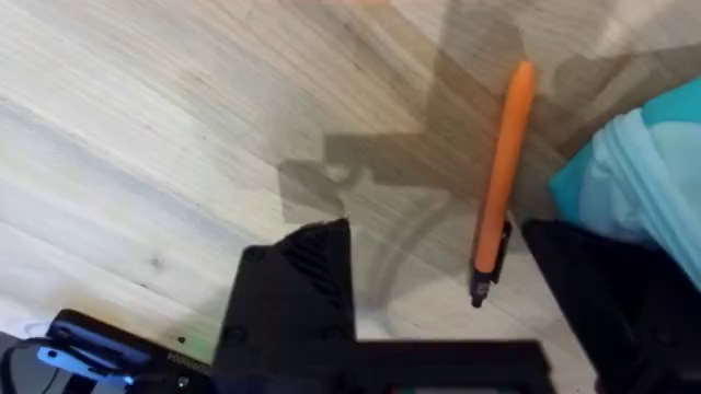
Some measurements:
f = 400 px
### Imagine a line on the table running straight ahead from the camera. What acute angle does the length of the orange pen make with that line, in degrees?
9 deg

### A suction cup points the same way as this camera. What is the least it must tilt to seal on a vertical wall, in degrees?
53 deg

